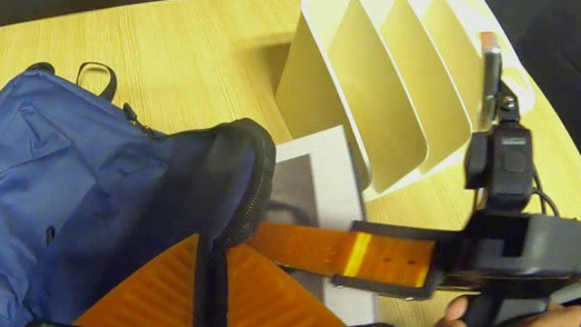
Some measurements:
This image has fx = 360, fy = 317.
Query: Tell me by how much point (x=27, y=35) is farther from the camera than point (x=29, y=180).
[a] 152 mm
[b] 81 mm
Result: a
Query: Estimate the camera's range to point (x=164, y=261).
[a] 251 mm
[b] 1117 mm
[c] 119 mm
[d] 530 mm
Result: c
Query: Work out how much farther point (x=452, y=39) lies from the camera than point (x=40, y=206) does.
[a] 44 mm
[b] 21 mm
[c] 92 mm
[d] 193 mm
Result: d
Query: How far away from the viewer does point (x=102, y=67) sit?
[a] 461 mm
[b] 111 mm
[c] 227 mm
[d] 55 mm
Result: a
